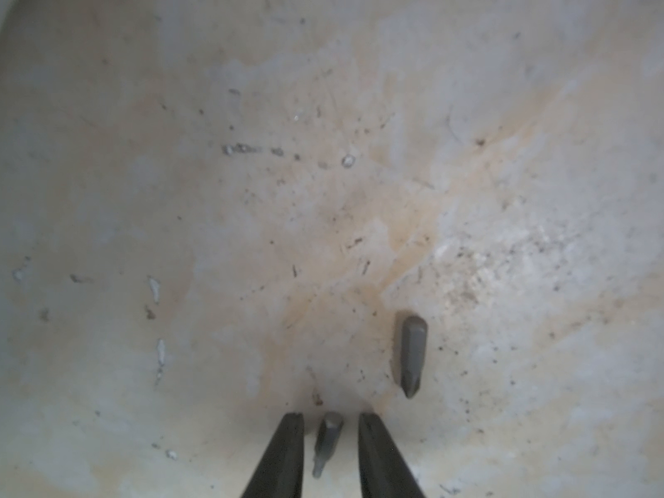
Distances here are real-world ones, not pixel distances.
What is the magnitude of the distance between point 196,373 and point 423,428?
0.247 ft

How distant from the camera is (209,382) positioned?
89mm

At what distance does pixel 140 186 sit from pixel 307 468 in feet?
0.331

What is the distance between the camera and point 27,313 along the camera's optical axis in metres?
0.087

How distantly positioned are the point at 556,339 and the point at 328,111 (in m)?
0.084

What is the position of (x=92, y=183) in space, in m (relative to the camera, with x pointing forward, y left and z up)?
(0.075, 0.067, 0.017)

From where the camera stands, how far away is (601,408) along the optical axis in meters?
0.085

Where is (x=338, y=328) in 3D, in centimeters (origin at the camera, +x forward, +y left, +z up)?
(8.2, -0.2, -2.2)

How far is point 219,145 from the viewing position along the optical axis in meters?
0.071

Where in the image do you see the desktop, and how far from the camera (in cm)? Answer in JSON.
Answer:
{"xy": [216, 216], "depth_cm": 7.6}

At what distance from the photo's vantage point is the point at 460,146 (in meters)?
0.069

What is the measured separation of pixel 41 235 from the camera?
0.262 feet

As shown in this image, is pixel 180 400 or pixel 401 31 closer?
pixel 401 31

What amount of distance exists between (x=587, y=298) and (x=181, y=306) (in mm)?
114

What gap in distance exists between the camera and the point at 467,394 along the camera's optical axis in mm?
85

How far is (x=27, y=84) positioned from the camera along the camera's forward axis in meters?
0.069
